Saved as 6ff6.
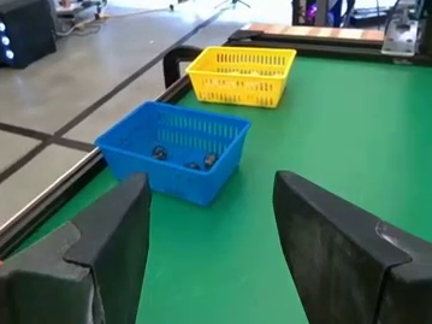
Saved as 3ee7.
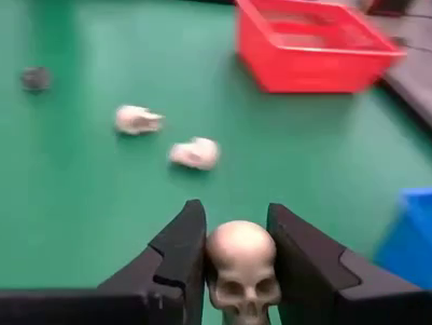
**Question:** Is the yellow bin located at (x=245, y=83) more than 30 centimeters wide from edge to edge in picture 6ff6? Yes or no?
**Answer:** No

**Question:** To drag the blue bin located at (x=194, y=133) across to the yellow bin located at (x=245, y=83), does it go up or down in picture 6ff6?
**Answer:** Up

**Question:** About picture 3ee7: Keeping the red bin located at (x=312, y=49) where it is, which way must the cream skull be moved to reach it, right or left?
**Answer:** Right

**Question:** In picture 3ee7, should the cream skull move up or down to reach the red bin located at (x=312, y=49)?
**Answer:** Up

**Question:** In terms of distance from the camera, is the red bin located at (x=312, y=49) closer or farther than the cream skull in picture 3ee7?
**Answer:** Farther

